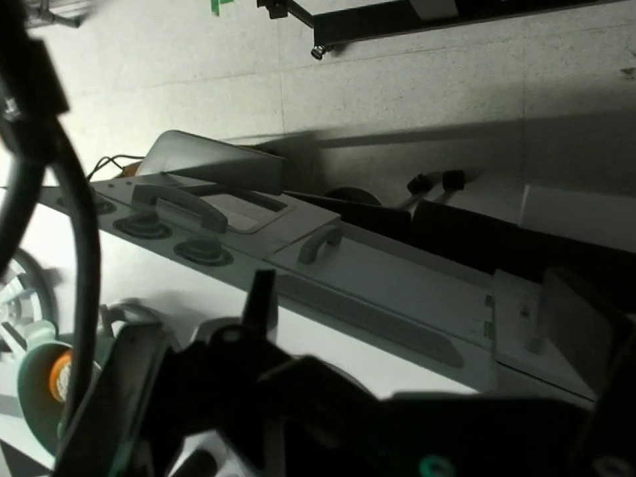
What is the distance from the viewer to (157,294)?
455mm

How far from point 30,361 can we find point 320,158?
96.3 centimetres

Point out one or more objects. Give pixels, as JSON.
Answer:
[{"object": "cable", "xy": [87, 258]}]

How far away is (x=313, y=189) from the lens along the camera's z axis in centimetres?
131.4

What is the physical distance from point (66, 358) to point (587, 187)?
1.09 m

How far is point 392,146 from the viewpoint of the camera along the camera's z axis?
1225 mm

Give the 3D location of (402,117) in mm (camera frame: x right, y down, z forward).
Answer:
(210, -301, 1206)

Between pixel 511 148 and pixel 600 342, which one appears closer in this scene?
pixel 600 342

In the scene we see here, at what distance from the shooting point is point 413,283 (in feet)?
1.84

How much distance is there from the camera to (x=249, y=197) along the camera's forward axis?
670 millimetres

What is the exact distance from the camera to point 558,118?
42.97 inches

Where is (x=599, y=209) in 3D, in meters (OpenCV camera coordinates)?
(0.303, -0.031, 0.520)

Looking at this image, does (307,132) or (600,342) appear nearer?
(600,342)

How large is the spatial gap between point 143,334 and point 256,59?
4.292 ft

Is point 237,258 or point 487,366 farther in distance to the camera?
point 237,258

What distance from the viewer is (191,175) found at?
689 millimetres

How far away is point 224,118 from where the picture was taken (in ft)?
4.50

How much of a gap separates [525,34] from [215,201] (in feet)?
2.84
